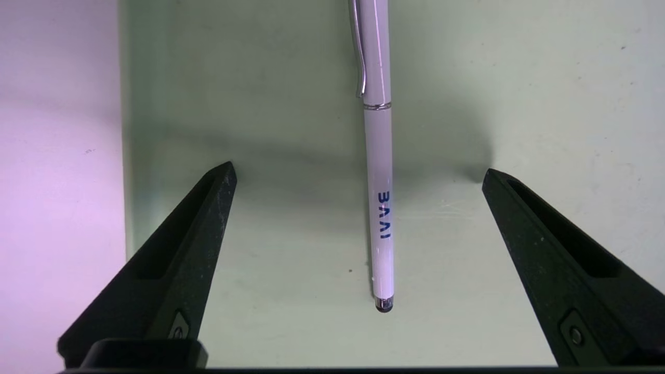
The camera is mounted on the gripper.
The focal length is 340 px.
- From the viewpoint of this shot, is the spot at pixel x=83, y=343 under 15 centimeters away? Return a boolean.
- True
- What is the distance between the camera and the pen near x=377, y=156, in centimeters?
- Approx. 11.0 centimeters.
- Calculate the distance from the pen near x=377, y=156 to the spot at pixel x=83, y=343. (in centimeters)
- Approx. 8.7 centimeters.
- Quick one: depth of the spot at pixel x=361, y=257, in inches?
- Approx. 5.3 inches.
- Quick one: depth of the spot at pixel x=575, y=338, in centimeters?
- Approx. 7.6 centimeters.
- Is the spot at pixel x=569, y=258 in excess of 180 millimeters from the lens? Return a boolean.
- False
